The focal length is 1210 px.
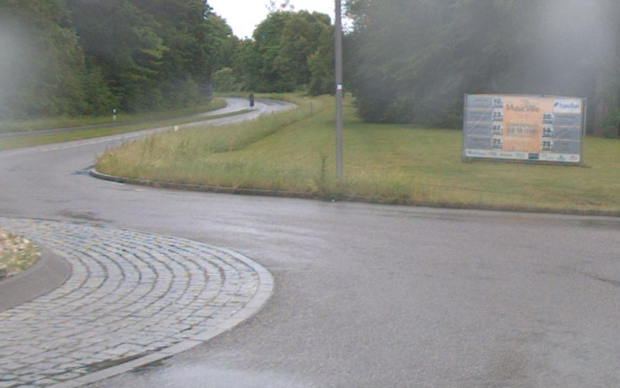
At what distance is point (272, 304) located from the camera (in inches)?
401

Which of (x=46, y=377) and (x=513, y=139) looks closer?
(x=46, y=377)

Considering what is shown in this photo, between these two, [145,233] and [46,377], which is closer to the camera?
[46,377]

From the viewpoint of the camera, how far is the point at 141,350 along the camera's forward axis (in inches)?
319

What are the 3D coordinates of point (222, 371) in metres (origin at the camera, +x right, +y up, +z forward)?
(-0.51, -1.00, 7.32)

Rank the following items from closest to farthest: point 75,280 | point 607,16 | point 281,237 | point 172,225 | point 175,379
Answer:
point 175,379 < point 75,280 < point 281,237 < point 172,225 < point 607,16

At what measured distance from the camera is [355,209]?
72.3ft

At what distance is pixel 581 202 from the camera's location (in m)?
23.4

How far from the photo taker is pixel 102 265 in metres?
13.3

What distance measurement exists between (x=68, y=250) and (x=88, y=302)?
4.47 metres

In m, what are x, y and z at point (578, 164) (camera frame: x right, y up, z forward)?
(7.61, 0.78, 33.70)

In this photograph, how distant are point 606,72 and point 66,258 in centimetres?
4638

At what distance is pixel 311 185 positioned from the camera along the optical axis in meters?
25.8

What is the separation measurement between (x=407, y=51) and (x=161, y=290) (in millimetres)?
60759

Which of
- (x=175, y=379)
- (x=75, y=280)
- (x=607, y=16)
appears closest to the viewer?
(x=175, y=379)

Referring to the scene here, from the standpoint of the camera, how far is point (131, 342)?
8609 mm

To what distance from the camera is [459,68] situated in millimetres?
67262

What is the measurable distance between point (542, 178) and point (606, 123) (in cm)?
2893

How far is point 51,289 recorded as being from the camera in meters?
11.2

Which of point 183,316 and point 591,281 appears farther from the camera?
point 591,281

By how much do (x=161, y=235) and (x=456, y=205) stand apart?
27.8 ft

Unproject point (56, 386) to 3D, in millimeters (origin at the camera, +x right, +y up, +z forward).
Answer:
(-1429, -1038, 7186)

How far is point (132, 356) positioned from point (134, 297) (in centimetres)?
302
